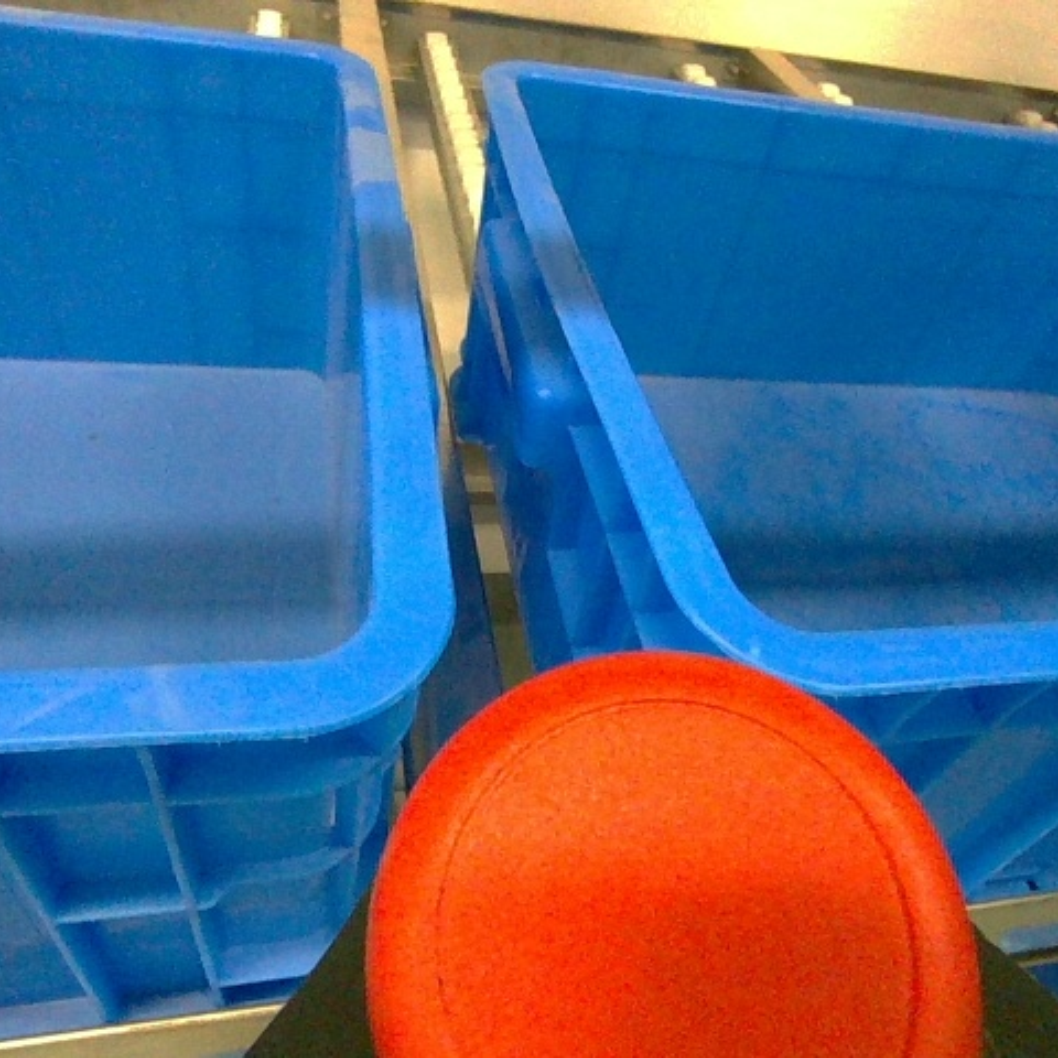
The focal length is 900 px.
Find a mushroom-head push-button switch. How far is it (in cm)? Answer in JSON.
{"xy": [671, 871], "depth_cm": 6.6}
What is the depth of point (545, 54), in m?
0.935
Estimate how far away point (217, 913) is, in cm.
20.3
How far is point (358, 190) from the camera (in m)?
0.282
